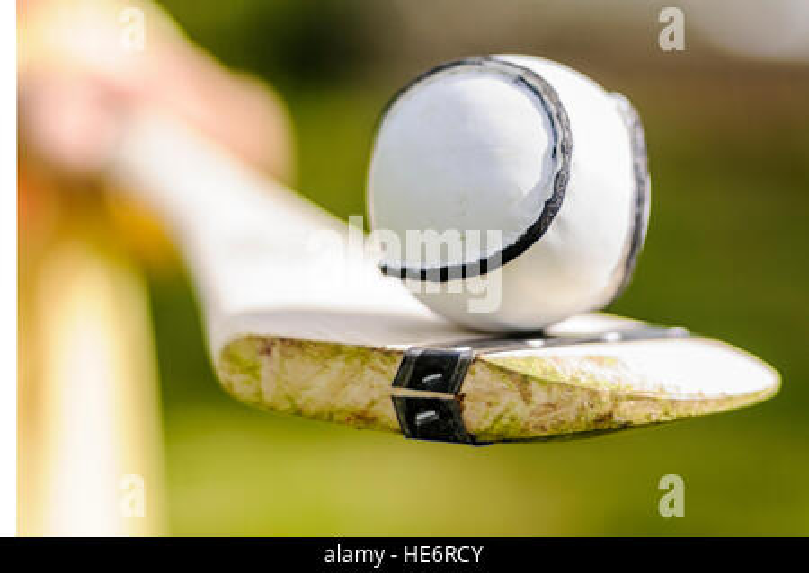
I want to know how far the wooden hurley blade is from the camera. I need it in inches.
approximately 13.7 in
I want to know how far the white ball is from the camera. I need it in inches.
approximately 14.1 in
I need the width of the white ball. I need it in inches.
approximately 2.7 in
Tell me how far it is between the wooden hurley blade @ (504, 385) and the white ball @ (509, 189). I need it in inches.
approximately 1.9 in
